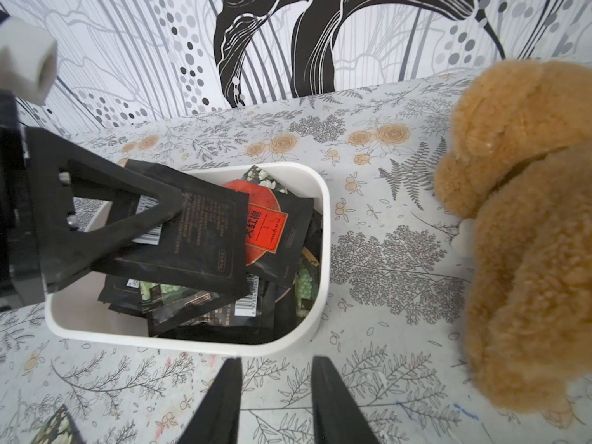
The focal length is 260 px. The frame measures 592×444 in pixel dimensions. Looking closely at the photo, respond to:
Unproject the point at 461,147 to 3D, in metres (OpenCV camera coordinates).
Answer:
(0.124, -0.053, 0.207)

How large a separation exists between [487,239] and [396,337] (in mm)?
94

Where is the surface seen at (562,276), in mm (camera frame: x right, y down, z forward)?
(115, 22, 122)

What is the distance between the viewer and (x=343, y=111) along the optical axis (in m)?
0.399

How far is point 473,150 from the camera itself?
203 millimetres

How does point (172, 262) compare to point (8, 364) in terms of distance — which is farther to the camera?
point (8, 364)

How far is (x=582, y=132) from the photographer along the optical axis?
0.180 m

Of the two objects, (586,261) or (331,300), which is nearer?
(586,261)

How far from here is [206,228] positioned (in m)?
0.188

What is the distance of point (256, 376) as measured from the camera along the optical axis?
212 millimetres

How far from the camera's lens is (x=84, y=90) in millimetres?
479

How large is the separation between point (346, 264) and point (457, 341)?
3.87 inches

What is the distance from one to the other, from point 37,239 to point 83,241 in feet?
0.059

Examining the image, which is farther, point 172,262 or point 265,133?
point 265,133

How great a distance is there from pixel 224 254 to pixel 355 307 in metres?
0.121

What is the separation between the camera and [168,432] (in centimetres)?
19.7

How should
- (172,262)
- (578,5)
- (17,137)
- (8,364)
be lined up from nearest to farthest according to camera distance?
(17,137) < (172,262) < (8,364) < (578,5)

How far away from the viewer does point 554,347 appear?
125mm

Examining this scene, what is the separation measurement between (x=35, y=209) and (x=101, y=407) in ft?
0.628

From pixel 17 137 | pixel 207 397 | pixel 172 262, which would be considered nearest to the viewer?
pixel 207 397

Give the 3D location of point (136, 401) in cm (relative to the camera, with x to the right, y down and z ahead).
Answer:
(-13.7, 14.4, 21.3)

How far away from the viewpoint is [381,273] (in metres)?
0.245

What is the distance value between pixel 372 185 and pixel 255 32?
0.958 ft
